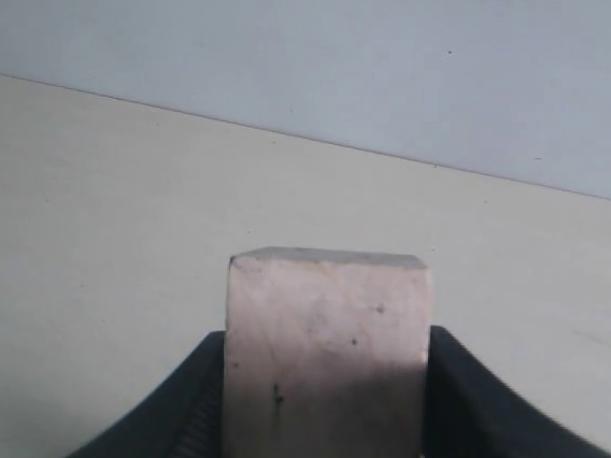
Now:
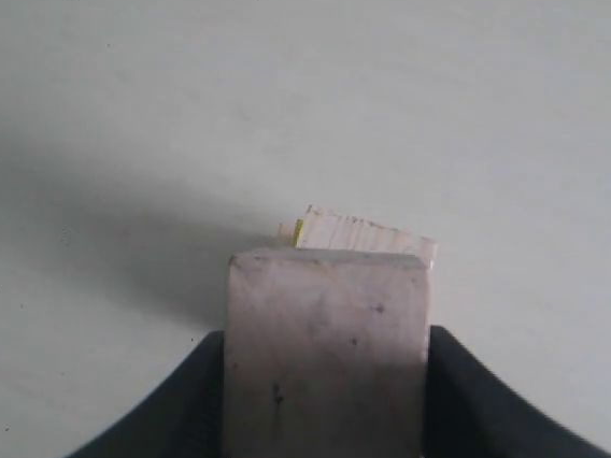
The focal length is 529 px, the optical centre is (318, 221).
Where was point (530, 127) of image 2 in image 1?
hidden
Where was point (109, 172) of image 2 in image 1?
[90, 425]
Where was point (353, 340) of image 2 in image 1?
moved
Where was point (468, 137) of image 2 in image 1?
hidden
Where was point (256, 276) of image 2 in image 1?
moved
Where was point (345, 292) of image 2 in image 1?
moved
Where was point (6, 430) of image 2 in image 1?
out of view
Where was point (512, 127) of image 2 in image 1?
hidden
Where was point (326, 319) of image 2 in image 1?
moved
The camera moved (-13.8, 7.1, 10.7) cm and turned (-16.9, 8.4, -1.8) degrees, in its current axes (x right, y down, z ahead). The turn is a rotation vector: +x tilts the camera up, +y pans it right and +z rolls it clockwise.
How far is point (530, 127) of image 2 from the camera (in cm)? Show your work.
Match in image 1: hidden, so can't triangulate
Depth: about 40.0 cm
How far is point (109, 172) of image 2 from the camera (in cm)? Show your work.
Match in image 1: (90, 425)
Lens distortion: small
Corrected for the turn = (90, 425) rotated by (16.9, -8.4, 1.8) degrees = (6, 260)
Parallax in x = 6 - 109 = -103 px
Pixels from centre = 6 - 318 = -312 px
Depth = (focal length * move right - pixels from centre * move ahead) / parallax = (529 * (-13.8) - (-312) * 10.7) / (-103) = (-7300.2 - (-3338.4)) / (-103) = -3961.8 / (-103) = 38.5 cm
